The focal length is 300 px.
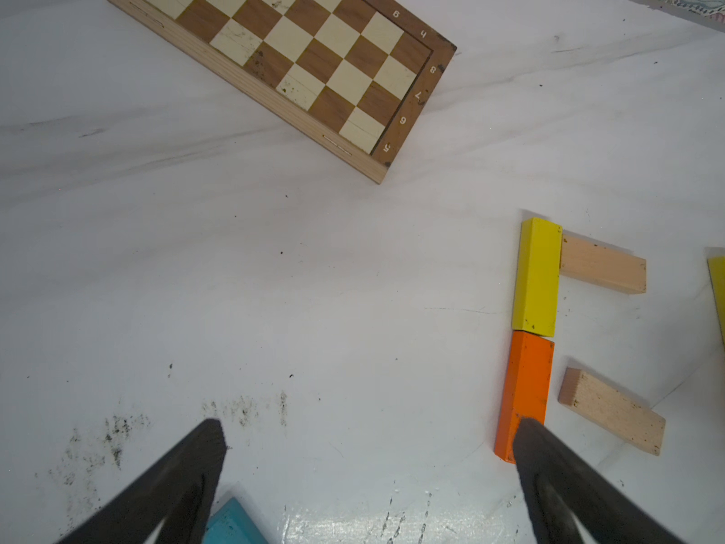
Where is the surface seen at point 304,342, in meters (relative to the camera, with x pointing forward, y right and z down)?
(0.218, -0.041, 0.047)

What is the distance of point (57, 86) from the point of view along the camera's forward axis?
0.213 metres

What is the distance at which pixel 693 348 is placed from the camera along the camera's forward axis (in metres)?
0.279

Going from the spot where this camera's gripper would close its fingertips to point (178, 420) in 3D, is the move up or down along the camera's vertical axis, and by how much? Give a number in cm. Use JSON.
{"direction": "down", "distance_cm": 3.9}

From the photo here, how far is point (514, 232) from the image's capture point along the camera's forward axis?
0.262 meters

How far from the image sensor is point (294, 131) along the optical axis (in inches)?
9.39

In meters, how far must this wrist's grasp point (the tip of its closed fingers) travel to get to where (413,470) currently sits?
0.153

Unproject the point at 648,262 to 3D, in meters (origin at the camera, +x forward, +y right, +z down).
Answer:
(0.283, 0.273, -0.008)

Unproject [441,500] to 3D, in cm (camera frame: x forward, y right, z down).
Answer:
(22.0, 5.7, 15.3)

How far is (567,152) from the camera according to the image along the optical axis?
0.934ft

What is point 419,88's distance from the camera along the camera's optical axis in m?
0.230

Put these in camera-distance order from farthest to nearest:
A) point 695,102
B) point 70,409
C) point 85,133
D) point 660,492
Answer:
1. point 695,102
2. point 660,492
3. point 85,133
4. point 70,409

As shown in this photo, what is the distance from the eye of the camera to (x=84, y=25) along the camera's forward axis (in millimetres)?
221

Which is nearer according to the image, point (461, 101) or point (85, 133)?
point (85, 133)

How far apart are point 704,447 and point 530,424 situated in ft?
1.075

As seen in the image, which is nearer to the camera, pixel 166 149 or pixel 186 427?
pixel 186 427

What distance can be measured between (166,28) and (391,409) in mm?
299

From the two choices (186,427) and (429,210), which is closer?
(186,427)

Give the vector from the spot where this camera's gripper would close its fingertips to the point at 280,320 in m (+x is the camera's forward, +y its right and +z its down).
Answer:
(0.121, -0.060, -0.017)

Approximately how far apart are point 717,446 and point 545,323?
208 millimetres

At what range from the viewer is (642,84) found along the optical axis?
1.040 ft

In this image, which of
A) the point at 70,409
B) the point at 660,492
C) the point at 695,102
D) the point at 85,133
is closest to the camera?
the point at 70,409

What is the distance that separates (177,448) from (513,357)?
0.754ft

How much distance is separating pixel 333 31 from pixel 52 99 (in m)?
0.198

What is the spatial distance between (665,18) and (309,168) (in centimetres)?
45.8

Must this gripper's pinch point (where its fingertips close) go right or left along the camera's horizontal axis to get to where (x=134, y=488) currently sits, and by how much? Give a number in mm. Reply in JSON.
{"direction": "left", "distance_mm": 53}

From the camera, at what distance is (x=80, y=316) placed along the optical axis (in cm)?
19.7
